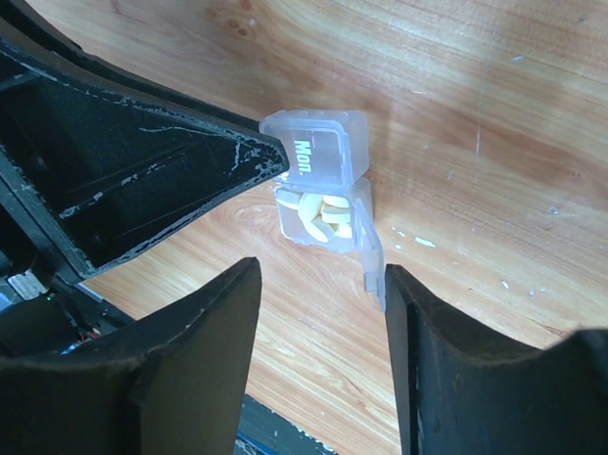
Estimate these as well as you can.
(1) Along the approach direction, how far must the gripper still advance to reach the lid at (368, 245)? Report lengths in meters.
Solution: 0.03 m
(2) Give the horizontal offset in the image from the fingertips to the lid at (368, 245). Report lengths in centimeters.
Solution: Right: 2 cm
